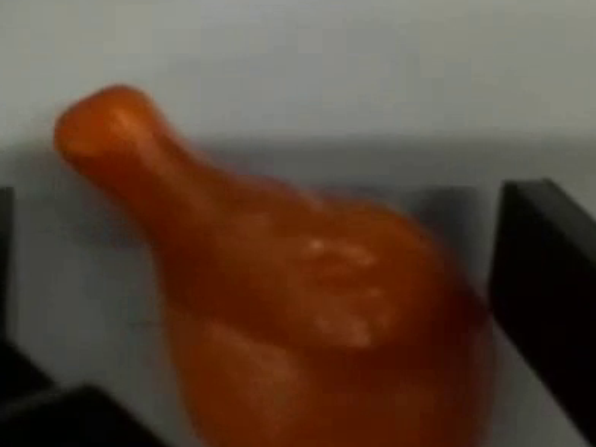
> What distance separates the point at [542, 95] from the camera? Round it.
17 centimeters
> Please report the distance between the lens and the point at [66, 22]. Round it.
17 centimeters
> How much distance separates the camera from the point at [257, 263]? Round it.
14 centimeters
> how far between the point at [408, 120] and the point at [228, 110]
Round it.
3 centimeters
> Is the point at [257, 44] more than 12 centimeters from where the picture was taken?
Yep
